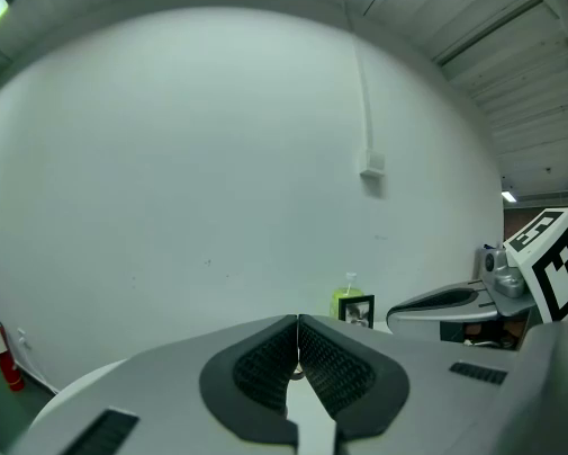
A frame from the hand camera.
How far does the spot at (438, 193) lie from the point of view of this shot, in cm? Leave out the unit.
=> 67.3
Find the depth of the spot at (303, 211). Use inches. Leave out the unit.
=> 21.1
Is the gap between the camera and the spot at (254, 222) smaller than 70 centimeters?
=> Yep.
